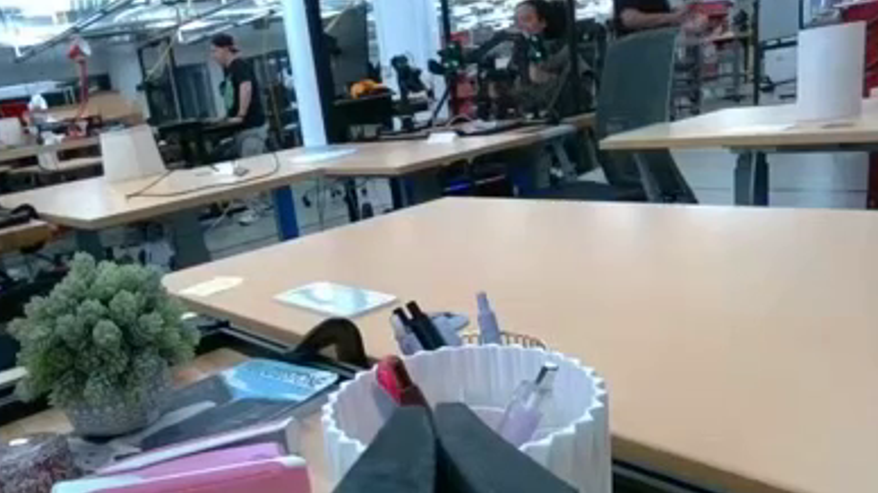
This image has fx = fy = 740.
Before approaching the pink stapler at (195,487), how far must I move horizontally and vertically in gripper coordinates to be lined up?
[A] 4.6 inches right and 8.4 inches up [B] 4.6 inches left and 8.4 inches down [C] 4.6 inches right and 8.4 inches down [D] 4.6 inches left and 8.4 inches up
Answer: B
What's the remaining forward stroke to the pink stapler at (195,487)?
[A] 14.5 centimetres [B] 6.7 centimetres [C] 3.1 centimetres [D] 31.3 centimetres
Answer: D
